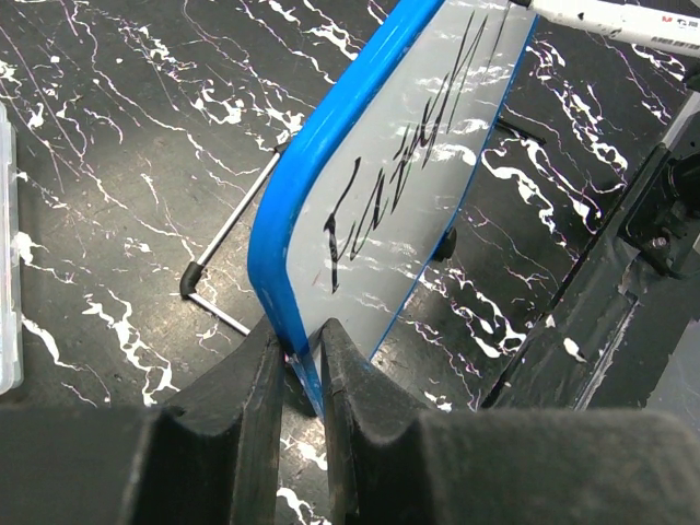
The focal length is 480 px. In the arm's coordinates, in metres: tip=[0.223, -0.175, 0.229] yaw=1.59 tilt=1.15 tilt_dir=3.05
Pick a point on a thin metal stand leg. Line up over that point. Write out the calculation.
Thin metal stand leg: at (236, 216)
Where the gripper would land: (300, 323)
Gap right in the picture ≈ -0.005 m
Gap up in the picture ≈ 0.116 m
Picture right, in the arm's axes = (cos(yaw), sin(yaw)) = (cos(1.59), sin(1.59)) = (-0.019, 1.000)
Picture up, in the arm's axes = (-sin(yaw), cos(yaw)) = (-1.000, -0.019)
Move = gap right × picture right + gap up × picture up = -0.005 × (-0.019, 1.000) + 0.116 × (-1.000, -0.019) = (-0.116, -0.007) m
Target = tip + move = (0.223, -0.175) + (-0.116, -0.007) = (0.107, -0.182) m
Length of the move = √((-0.116)² + (-0.007)²) = 0.116 m
Lined up already (within 0.02 m)? 0.116 ≥ 0.02, so no
